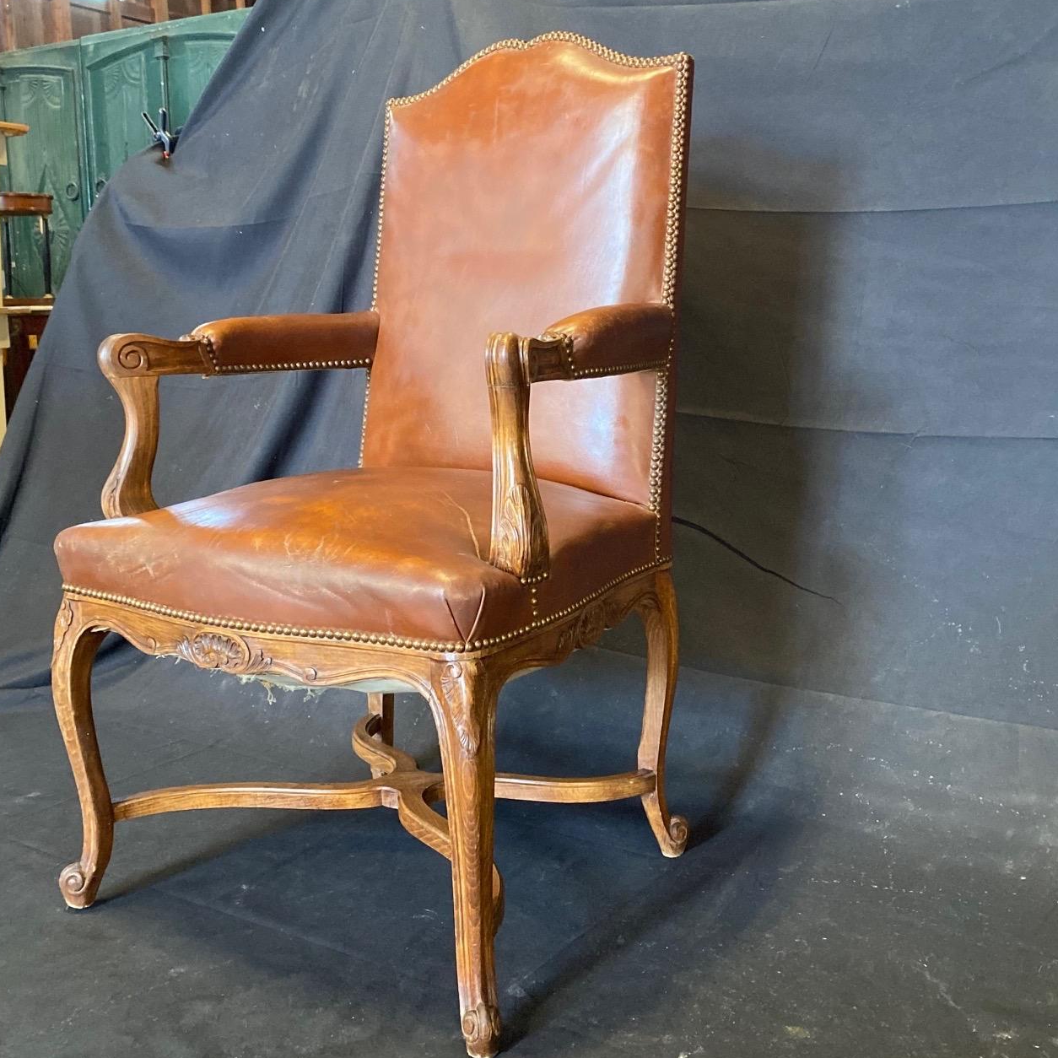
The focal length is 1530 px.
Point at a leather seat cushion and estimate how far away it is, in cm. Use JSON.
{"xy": [360, 555], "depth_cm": 155.9}
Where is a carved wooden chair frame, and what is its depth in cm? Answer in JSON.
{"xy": [392, 659], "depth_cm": 155.0}
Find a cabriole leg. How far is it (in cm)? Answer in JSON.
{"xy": [472, 839], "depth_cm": 154.1}
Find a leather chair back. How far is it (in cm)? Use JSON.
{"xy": [526, 254], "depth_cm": 200.0}
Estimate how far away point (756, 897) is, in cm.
184.9
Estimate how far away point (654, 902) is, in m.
1.840
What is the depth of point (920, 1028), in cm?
158.5
